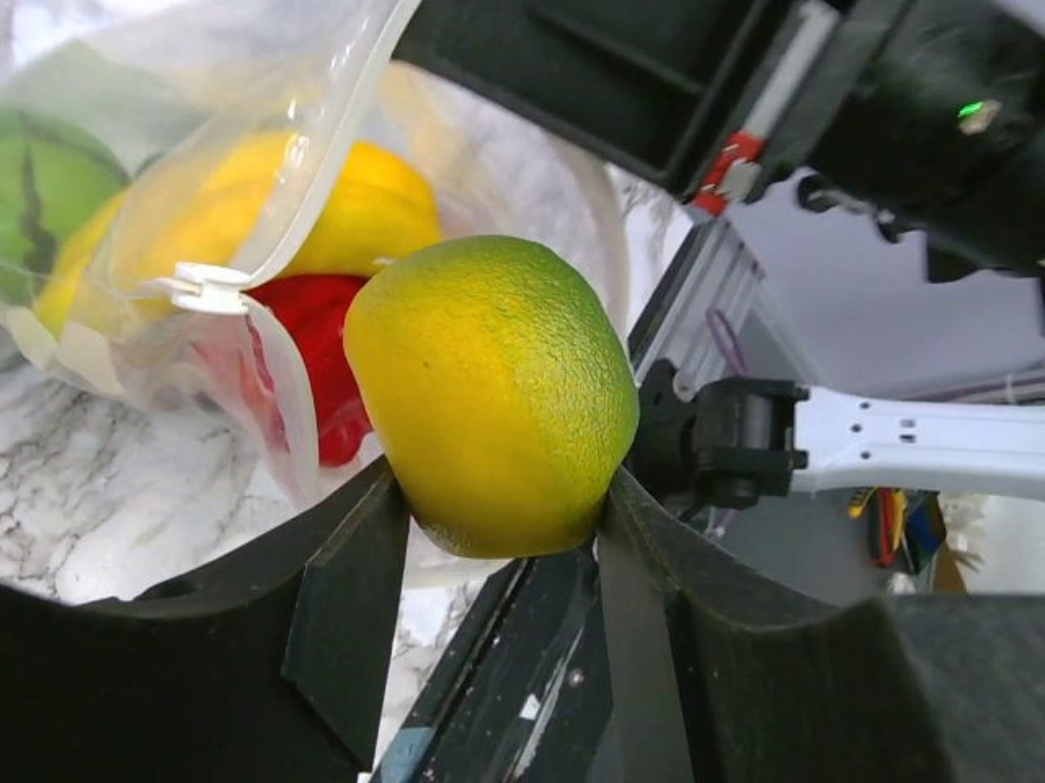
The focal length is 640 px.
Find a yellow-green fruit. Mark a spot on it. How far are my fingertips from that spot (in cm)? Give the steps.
Where the fingertips would meet: at (499, 480), depth ≈ 14.9 cm
Yellow-green fruit: at (484, 351), depth ≈ 11.1 cm
Forward = object depth − fingertip depth = 11.1 − 14.9 = -3.8 cm
Right of the fingertips ≈ -0.1 cm
Down from the fingertips ≈ -2.7 cm
Straight-line distance = √(forward² + right² + down²) = √((-3.8)² + (-0.1)² + (-2.7)²) = 4.7 cm
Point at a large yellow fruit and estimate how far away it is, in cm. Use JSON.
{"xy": [379, 216], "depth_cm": 23.8}
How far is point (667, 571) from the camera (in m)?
0.084
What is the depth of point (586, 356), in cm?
11.9
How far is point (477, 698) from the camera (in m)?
0.418
